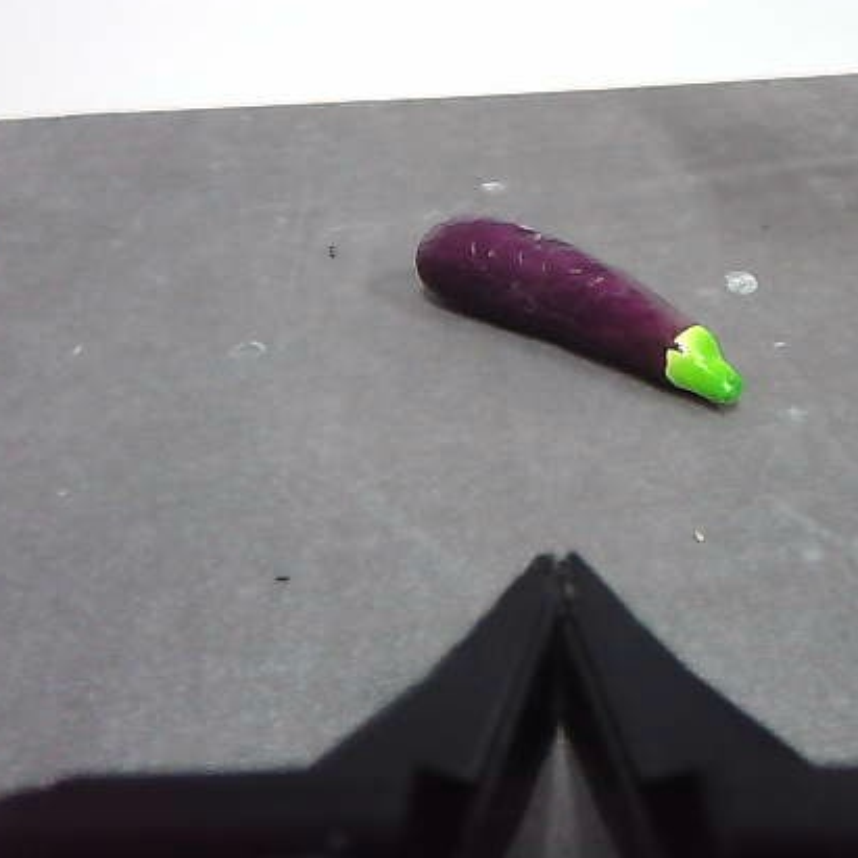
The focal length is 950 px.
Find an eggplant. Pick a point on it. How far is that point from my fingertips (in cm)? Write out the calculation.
Where the fingertips would meet: at (564, 621), depth ≈ 12.3 cm
Eggplant: at (502, 272), depth ≈ 40.3 cm
Ahead = object depth - fingertip depth = 40.3 - 12.3 = 28.0 cm
Right of the fingertips ≈ -2.4 cm
Down from the fingertips ≈ -8.1 cm
Total distance = √(ahead² + right² + down²) = √(28.0² + (-2.4)² + (-8.1)²) = 29.2 cm
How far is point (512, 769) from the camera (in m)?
0.087
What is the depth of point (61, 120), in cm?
68.3
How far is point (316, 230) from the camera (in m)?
0.515
